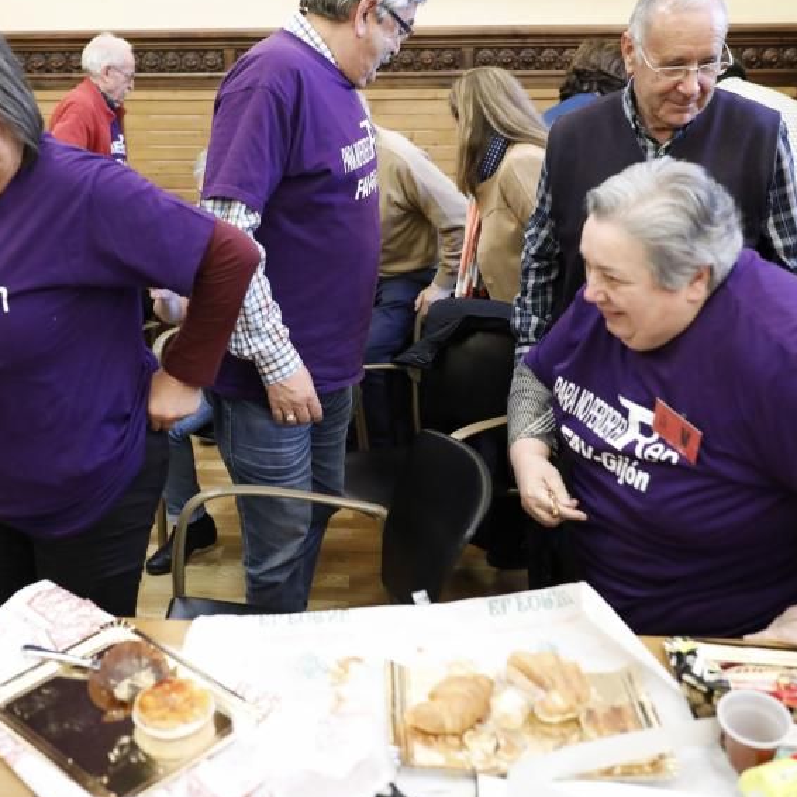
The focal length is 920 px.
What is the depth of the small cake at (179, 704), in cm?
111.4
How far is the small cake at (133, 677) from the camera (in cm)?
120.8
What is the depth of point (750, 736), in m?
1.072
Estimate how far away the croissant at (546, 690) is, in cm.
117.7
